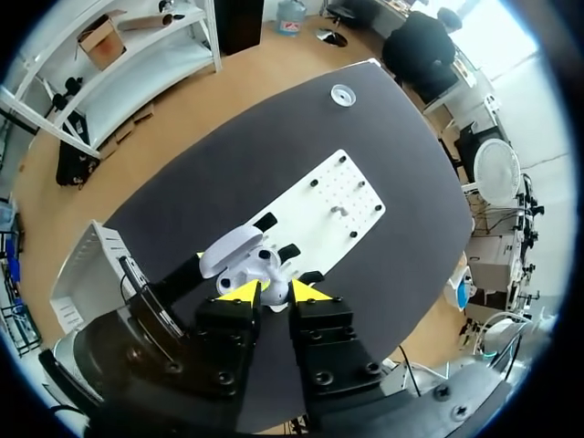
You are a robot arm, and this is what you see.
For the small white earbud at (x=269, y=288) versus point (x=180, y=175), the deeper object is point (x=180, y=175).
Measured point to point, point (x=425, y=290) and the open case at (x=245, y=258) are 50.7 cm apart.
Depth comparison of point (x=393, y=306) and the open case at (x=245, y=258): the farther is point (x=393, y=306).
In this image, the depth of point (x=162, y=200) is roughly 30.6 cm.
